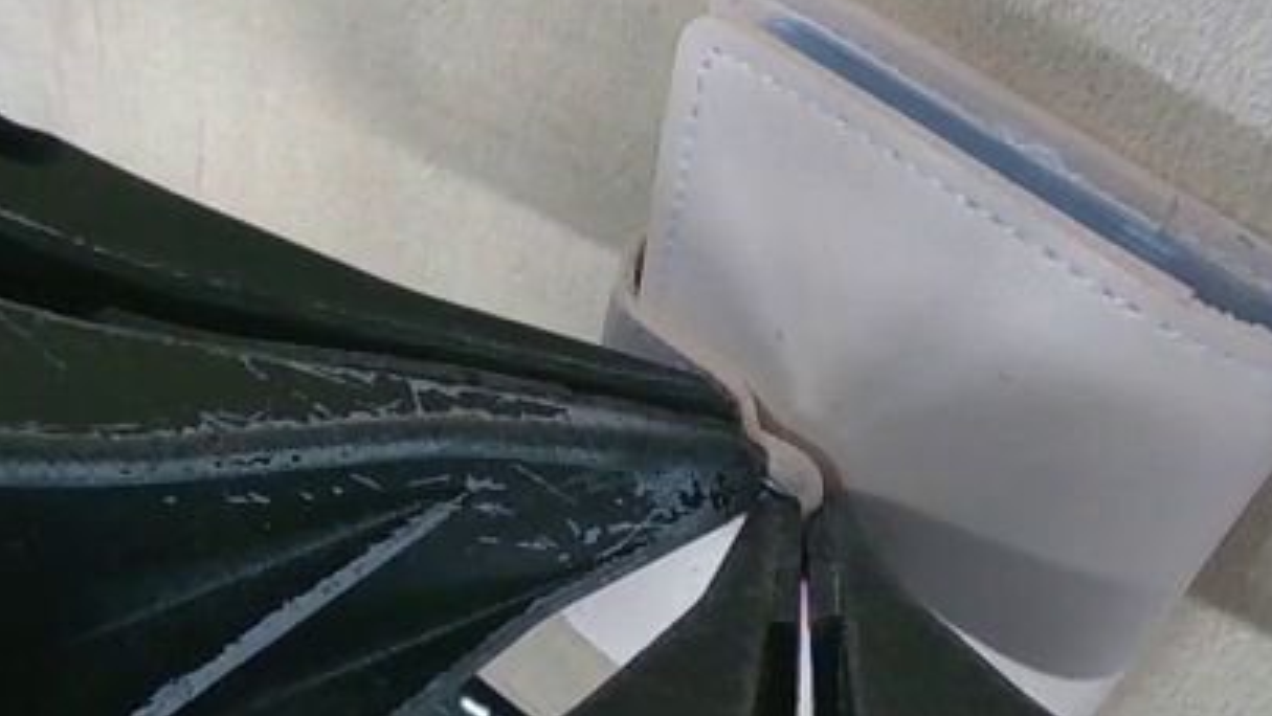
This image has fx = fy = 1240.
Give me the width of the card holder, please. Measure in inches. Return JSON.
Answer:
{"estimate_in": 2.0}
length the card holder please
Measure in inches. Return JSON.
Answer:
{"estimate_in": 2.8}
Give me the depth of the card holder. Measure in inches. Return JSON.
Answer:
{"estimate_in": 4.9}
